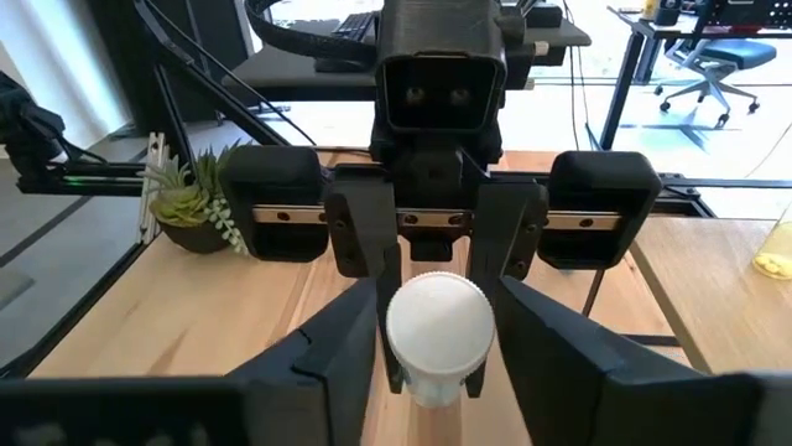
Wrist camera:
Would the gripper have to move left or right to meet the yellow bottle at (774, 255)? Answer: Right.
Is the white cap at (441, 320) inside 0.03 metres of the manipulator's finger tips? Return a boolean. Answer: True
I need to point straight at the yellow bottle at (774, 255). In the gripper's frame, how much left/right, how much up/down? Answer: Right by 9.0 inches, then down by 2.1 inches.
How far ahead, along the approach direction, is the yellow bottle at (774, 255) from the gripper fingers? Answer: 5.4 inches.
